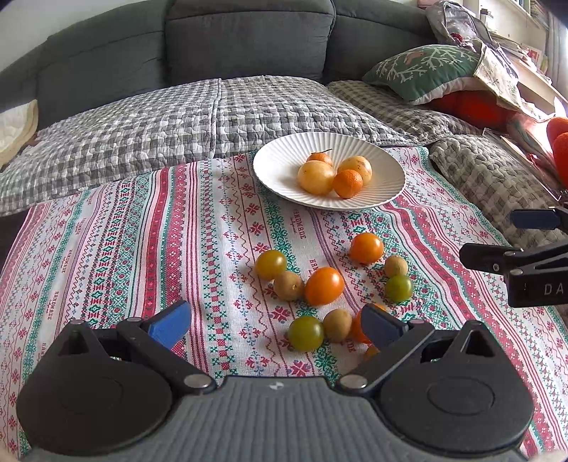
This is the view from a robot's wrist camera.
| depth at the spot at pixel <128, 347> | 7.7 centimetres |
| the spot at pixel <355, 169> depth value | 33.3 centimetres |
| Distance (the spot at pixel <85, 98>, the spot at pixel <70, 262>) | 79.9 centimetres |
